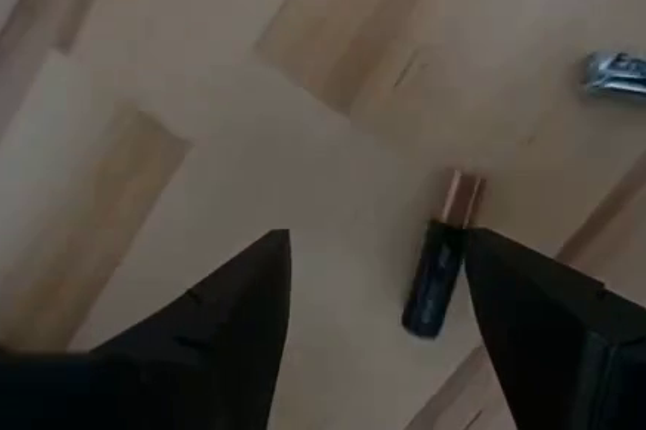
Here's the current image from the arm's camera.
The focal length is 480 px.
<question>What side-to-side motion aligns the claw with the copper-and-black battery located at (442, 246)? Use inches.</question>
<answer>About 0.7 inches right, I think.</answer>
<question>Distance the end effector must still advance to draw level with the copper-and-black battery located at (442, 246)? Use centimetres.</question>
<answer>It's 1.0 centimetres.</answer>
